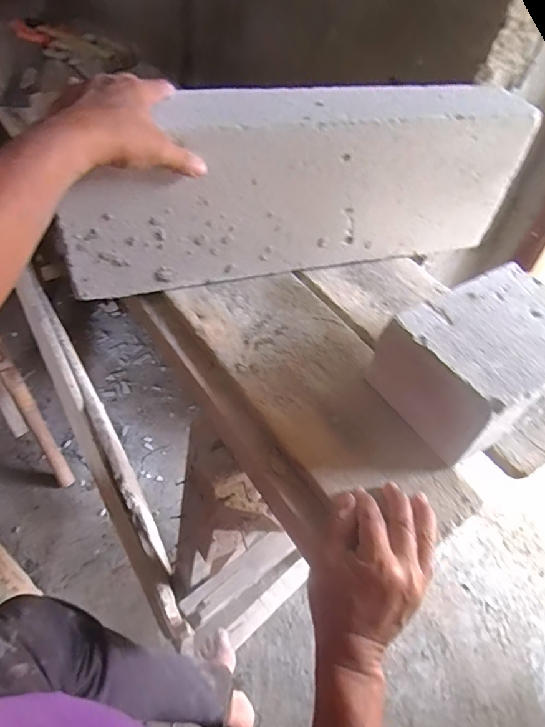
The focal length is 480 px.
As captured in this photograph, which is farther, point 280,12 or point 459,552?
point 459,552

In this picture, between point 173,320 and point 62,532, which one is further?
point 62,532

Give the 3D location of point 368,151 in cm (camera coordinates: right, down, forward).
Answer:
(10.6, -23.5, 53.5)

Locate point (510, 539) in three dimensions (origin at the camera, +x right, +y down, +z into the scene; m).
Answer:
(0.735, 0.543, 1.477)

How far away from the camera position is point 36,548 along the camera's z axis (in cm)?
135.1

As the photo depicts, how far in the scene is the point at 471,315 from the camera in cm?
47.0

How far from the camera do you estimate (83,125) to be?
366 millimetres

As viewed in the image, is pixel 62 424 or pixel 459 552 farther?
pixel 62 424

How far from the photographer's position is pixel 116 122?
38.8 centimetres

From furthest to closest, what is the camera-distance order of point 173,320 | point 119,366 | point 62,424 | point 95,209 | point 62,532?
point 119,366 > point 62,424 > point 62,532 > point 173,320 > point 95,209

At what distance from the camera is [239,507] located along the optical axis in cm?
51.0

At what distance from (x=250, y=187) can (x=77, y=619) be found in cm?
71.6

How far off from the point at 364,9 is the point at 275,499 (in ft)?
2.861

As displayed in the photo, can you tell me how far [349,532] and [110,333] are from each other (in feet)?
5.473

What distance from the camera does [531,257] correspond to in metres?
1.020

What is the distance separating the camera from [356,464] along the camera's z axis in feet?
1.501

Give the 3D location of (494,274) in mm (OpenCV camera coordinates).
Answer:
(238, -96, 517)

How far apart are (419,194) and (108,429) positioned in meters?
0.699

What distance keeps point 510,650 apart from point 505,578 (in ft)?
0.617

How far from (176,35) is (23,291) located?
755mm

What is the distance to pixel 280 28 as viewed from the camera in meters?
0.994

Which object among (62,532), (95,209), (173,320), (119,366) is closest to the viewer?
(95,209)

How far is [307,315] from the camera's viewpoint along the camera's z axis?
0.592 meters
